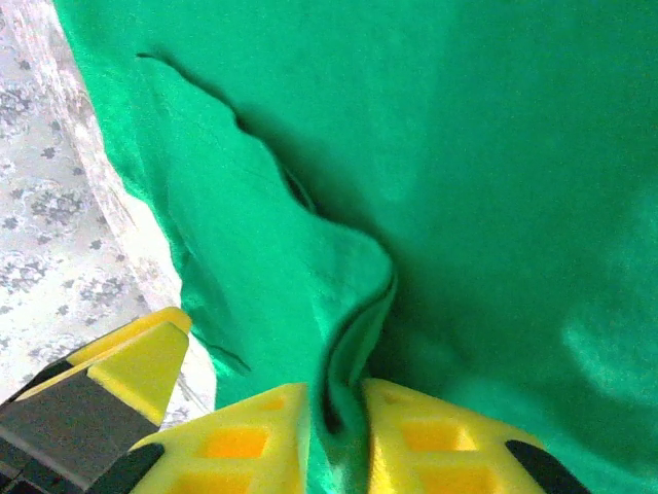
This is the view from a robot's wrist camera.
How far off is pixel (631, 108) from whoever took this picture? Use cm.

5.4

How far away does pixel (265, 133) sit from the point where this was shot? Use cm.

12.1

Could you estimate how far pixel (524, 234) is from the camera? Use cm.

7.3

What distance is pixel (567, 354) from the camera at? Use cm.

7.8

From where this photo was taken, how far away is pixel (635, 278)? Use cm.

6.3

